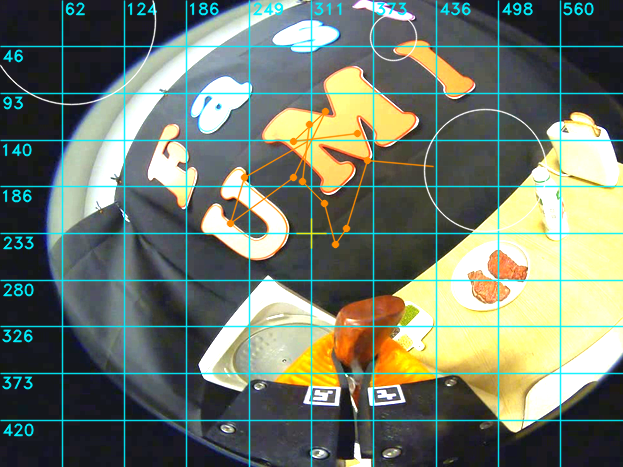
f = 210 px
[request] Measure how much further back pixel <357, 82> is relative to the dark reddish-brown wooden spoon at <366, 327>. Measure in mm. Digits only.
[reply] 358
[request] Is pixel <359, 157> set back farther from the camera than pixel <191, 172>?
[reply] No.
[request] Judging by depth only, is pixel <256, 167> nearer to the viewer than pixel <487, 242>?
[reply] No.
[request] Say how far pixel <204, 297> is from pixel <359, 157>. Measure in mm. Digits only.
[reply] 765
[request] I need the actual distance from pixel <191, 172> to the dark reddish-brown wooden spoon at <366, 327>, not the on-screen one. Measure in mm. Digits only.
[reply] 810
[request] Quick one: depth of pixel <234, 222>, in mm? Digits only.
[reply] 722
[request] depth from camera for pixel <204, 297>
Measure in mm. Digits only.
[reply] 684
